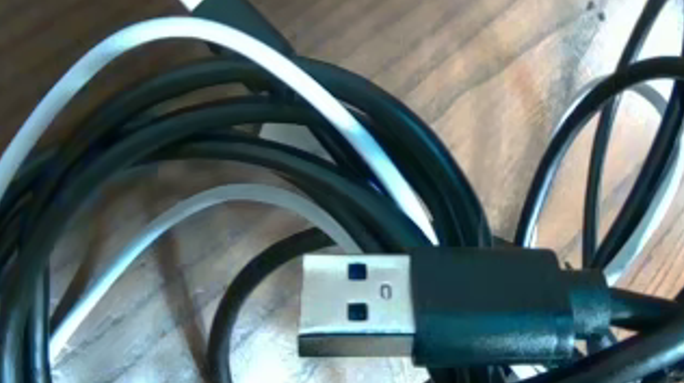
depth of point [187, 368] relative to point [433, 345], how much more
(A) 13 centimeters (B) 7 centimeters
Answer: B
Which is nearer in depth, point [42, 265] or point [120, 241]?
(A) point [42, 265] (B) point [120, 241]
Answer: A
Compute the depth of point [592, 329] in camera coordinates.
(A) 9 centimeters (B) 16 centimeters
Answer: A
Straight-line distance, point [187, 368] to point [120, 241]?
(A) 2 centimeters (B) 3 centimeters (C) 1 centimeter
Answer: B
